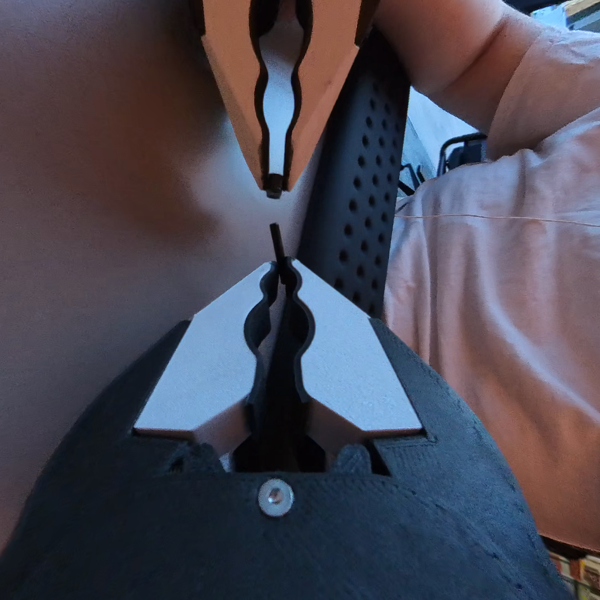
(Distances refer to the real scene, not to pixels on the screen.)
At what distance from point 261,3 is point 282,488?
16.9 centimetres

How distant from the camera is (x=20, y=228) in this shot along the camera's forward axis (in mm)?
94

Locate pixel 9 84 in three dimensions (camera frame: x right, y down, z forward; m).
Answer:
(-0.098, -0.072, 0.093)

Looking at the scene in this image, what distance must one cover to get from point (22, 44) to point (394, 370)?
0.16m

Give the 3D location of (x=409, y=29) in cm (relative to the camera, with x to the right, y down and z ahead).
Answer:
(9.9, -24.6, 26.9)

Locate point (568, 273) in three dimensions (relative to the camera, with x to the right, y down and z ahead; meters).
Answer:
(0.199, -0.020, 0.232)

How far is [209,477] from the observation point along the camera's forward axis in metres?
0.05

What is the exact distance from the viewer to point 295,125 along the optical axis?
0.420 feet

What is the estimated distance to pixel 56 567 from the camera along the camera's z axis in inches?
1.67

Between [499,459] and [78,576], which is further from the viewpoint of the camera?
[499,459]

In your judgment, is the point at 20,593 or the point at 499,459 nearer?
the point at 20,593

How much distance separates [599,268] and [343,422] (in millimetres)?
258

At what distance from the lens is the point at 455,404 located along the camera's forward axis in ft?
0.24

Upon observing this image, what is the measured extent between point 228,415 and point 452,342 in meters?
0.23

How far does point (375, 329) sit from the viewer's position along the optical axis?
0.09 meters

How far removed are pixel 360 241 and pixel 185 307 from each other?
141 millimetres

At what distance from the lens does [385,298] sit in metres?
0.27

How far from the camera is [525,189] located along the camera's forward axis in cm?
26.3

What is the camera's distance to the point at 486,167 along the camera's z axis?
30.6 centimetres
